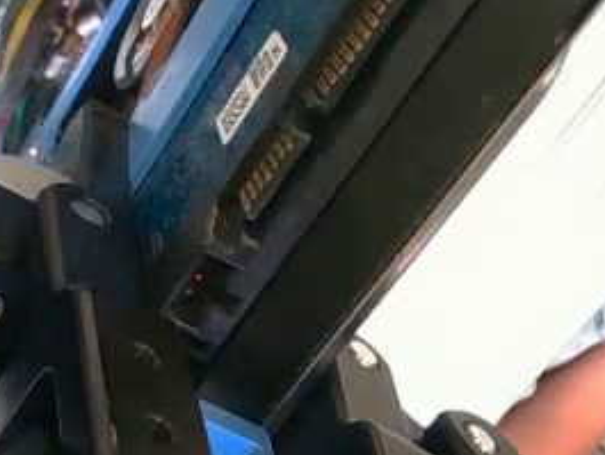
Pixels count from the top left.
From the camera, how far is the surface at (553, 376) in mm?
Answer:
952 mm
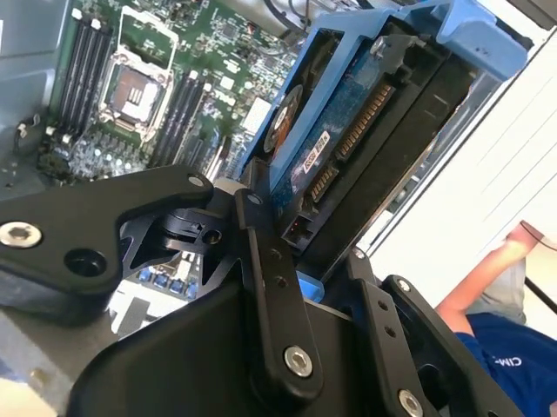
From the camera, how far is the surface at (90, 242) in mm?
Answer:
70 mm
